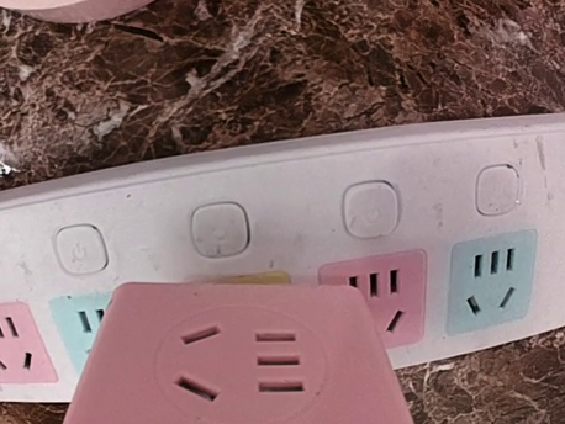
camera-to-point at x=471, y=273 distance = 12.5 cm
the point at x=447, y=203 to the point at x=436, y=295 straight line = 3.0 cm
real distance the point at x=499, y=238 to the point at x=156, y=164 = 10.7 cm
